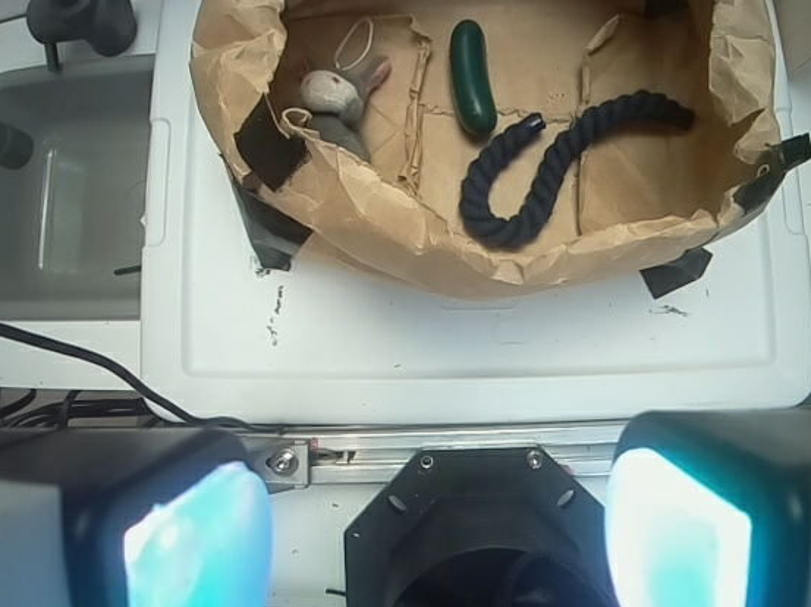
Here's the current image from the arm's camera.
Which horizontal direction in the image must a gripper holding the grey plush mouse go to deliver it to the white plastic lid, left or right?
right
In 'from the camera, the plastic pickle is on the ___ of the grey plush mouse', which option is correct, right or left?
right
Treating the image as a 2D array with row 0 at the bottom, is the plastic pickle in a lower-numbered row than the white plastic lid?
no
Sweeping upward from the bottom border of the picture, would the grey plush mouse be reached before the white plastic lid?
no
